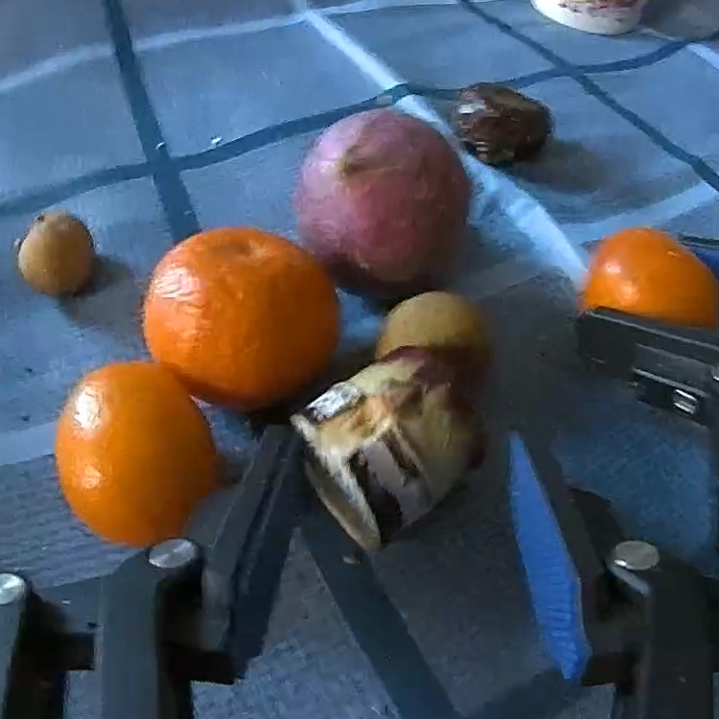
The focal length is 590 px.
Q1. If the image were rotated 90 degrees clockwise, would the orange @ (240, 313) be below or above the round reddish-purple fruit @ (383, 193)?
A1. Above.

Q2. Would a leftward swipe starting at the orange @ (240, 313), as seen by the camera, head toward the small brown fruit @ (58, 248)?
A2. Yes.

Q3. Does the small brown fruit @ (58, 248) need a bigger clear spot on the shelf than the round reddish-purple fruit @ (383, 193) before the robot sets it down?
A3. No.

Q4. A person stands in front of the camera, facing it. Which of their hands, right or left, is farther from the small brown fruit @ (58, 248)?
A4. Left.

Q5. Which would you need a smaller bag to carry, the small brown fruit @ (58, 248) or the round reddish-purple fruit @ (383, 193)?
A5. The small brown fruit.

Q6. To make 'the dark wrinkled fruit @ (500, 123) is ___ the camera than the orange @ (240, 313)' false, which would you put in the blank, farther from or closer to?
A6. Closer to.

